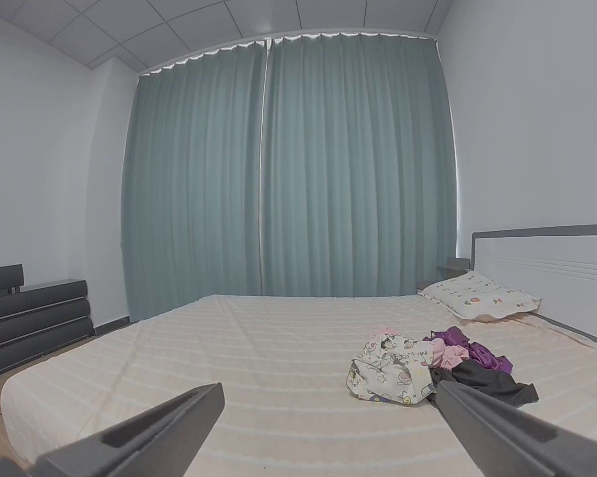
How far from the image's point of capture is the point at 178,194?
7.225 feet

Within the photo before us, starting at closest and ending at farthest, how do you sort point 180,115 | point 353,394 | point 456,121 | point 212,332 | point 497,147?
1. point 353,394
2. point 212,332
3. point 497,147
4. point 456,121
5. point 180,115

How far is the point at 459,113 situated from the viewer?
1.602 m

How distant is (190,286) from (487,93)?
2891 millimetres

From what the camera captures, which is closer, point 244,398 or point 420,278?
point 244,398

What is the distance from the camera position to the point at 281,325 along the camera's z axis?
1016 mm

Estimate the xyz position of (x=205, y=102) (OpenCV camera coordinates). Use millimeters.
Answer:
(-945, -1380, 2176)

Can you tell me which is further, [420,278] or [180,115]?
[180,115]

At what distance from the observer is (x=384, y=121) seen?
1.884 m

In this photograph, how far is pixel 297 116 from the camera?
2007mm

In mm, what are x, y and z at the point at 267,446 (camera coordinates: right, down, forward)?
(-68, 369, 323)

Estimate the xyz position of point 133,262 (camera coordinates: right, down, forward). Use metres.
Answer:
(-1.793, 0.206, 2.295)

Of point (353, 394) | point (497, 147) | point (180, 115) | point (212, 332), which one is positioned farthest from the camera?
point (180, 115)

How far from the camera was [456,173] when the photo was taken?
174.2 cm

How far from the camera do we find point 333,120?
195.6 centimetres

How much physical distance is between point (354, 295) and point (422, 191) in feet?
3.481

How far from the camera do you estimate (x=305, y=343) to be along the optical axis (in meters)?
0.798

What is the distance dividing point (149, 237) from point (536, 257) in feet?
10.061

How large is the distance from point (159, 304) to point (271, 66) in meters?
2.607

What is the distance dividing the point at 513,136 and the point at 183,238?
2.678 metres

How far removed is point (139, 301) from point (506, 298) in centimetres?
313.3

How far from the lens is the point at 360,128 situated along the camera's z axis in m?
1.914

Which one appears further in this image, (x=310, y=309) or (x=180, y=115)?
(x=180, y=115)
